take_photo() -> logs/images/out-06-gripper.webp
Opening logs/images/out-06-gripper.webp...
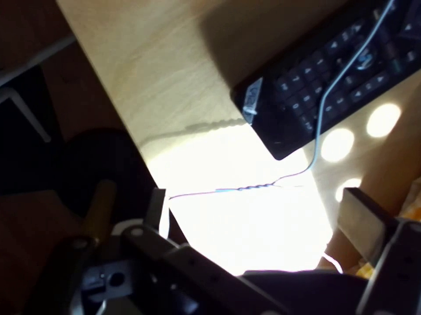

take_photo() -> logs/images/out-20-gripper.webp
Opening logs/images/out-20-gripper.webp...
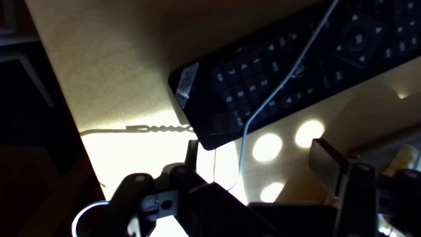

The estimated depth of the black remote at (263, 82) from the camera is 5.5 in.
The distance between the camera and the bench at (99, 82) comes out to 6.2 in.
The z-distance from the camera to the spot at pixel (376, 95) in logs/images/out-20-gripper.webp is 7.1 in.
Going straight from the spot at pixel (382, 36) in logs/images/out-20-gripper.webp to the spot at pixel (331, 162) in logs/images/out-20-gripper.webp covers 2.9 in.
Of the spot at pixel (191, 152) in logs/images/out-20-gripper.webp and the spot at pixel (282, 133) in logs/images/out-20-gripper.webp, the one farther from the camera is the spot at pixel (282, 133) in logs/images/out-20-gripper.webp.
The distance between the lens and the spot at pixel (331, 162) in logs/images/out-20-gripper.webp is 5.3 in.
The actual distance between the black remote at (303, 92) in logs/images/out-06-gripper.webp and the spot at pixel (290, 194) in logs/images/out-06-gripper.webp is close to 3.7 in.
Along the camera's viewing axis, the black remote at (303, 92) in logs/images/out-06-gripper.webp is 7.3 in out.
